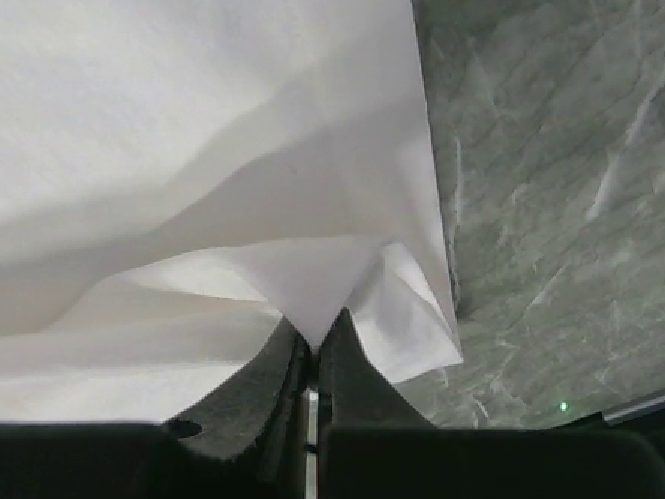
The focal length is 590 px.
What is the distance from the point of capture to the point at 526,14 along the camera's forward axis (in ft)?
0.429

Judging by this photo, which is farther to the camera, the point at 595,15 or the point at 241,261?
the point at 241,261

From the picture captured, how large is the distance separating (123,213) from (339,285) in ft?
0.215

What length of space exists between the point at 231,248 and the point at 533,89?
9.6cm

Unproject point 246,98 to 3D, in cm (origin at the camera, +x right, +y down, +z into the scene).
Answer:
(-2.1, -3.6, 14.2)

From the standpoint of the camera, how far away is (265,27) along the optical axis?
0.129 m

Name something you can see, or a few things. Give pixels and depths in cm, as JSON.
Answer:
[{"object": "cloth", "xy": [119, 84], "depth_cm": 13.7}]

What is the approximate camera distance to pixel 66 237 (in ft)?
0.568

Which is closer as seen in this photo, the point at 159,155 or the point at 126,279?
the point at 159,155

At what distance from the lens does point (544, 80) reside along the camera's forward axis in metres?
0.144

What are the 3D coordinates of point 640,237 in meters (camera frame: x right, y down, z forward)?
(0.101, -0.004, 0.191)

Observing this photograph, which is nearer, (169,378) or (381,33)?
(381,33)

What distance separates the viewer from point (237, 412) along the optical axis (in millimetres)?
81

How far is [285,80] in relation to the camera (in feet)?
0.456

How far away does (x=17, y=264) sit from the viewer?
0.591ft

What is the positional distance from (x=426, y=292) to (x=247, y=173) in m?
0.074

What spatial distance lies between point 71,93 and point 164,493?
0.409 feet

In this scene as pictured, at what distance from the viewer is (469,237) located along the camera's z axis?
0.606 feet
